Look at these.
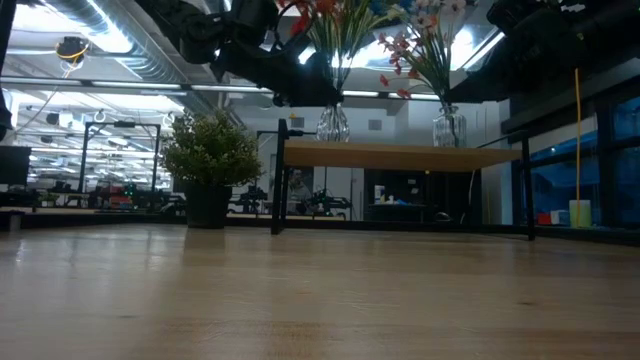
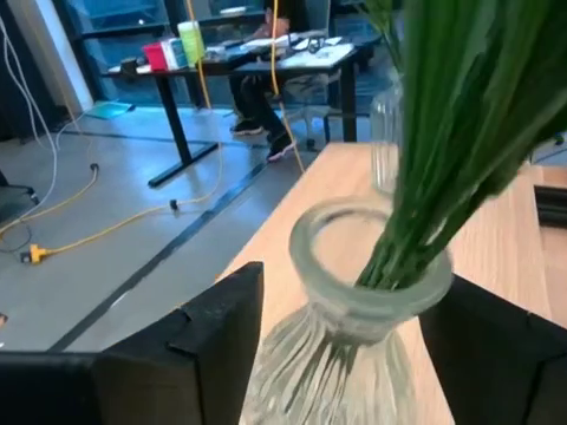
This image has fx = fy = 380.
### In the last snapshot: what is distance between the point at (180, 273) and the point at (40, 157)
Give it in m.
2.60 metres.

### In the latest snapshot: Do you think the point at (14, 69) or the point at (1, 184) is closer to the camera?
The point at (1, 184).

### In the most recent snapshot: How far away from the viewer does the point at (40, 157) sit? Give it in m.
3.64 metres.

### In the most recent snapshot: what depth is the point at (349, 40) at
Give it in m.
1.99 metres.

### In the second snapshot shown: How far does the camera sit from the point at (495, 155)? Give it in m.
0.07 metres.

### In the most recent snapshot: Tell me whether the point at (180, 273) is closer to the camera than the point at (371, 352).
No.

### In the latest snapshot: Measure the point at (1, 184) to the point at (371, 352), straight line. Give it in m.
3.56 metres.

